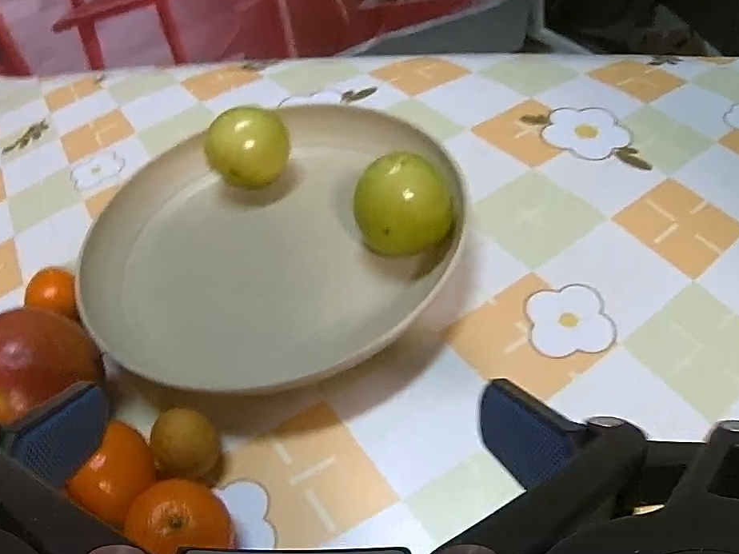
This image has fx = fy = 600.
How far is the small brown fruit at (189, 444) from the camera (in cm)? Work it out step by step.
True size ~ 2.8 cm
Opposite edges: (150, 438), (222, 449)
Apparent size = sqrt((222 - 150)**2 + (449 - 438)**2) = 73 px
Depth = focal length * true size / apparent size = 600 * 2.8 / 73 = 23.0 cm
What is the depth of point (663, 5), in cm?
100.2
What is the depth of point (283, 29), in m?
0.979
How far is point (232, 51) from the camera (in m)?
0.968
